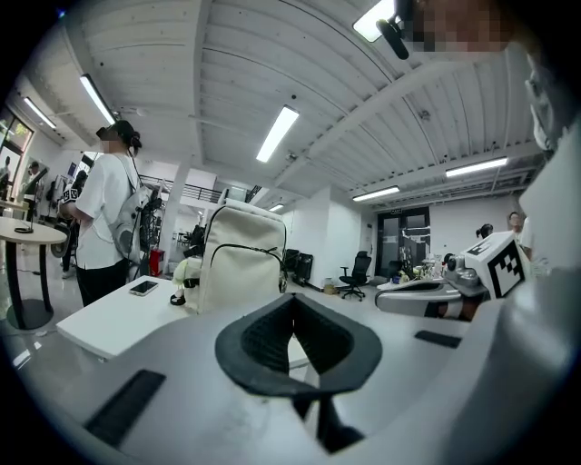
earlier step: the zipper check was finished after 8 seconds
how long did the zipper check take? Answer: it took 8 seconds.
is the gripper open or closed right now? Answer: it looks open
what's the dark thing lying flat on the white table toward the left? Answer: it's a phone.
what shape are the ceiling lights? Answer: long thin rectangles
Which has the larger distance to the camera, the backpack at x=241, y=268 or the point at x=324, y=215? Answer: The point at x=324, y=215 is farther.
